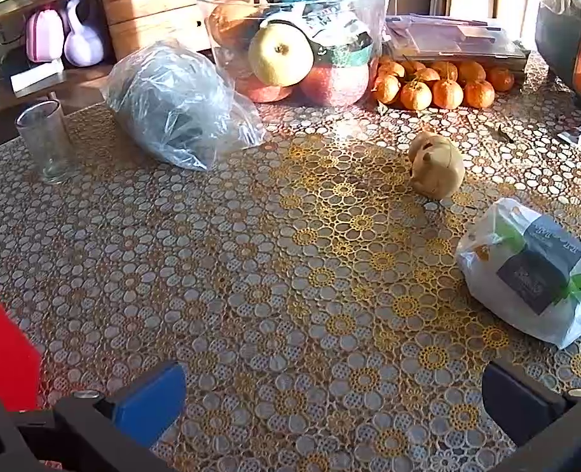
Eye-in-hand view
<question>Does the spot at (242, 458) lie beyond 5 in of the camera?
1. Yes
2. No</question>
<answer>1. Yes</answer>
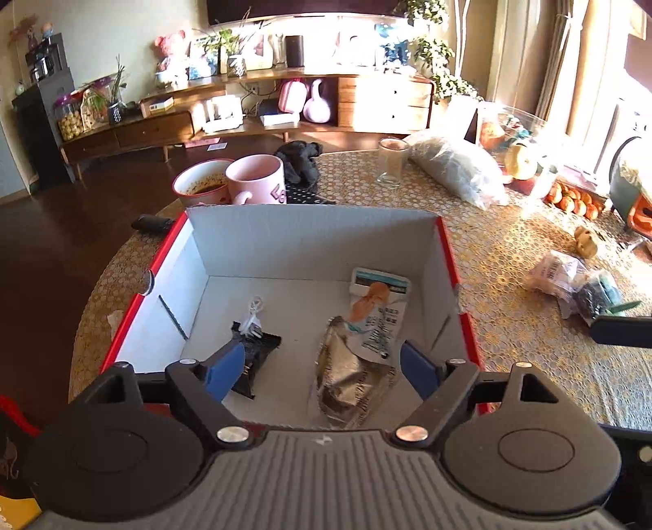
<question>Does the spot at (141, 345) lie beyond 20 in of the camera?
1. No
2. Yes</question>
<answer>1. No</answer>
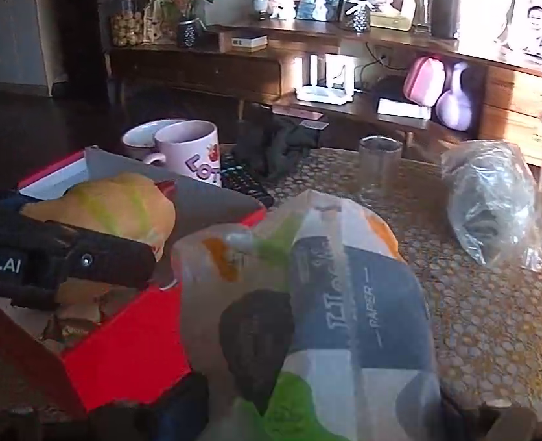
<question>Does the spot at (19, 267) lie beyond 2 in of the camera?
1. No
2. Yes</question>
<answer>2. Yes</answer>
